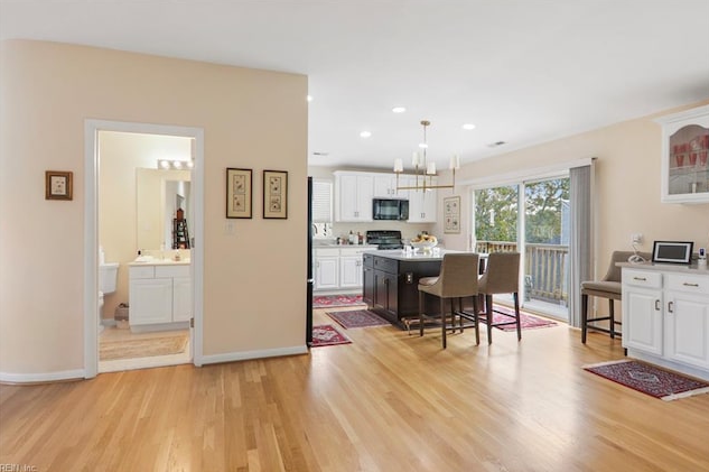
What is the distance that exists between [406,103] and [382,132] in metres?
1.18

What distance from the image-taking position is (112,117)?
10.1ft

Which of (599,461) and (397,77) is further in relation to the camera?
(397,77)

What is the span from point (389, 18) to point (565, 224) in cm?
410

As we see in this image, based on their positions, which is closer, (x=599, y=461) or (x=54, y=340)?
(x=599, y=461)

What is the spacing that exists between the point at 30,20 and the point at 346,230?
226 inches

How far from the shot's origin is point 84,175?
3020 millimetres

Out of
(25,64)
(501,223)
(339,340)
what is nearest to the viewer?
(25,64)

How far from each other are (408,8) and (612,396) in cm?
297

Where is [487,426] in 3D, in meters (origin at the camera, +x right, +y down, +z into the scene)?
(0.80, 1.14, 2.33)

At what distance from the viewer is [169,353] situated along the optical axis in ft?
12.0

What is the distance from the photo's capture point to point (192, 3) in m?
2.35

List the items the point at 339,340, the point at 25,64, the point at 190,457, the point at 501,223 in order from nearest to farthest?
the point at 190,457 < the point at 25,64 < the point at 339,340 < the point at 501,223

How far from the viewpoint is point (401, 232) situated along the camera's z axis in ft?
26.7

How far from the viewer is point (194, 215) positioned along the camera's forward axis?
3.28 meters

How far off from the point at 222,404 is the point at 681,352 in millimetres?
3572

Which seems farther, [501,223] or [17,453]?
[501,223]

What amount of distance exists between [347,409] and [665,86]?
12.8ft

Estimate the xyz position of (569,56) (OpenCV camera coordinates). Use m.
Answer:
(1.63, -1.36, 2.95)

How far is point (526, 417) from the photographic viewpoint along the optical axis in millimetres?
2446

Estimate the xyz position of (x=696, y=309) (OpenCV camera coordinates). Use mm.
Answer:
(2678, 580, 3044)

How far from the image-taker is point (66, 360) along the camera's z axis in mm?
3007

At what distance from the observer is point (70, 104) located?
2.99m
